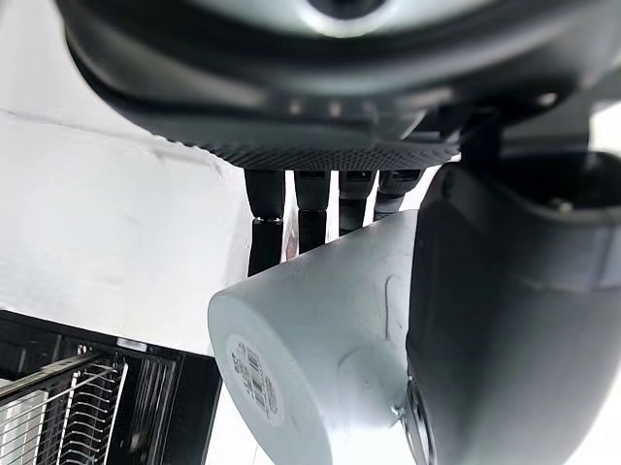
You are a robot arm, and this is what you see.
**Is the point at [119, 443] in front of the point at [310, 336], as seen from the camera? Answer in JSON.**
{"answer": false}

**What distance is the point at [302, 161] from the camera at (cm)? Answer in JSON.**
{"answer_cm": 7}

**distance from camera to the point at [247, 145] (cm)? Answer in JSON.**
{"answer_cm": 6}

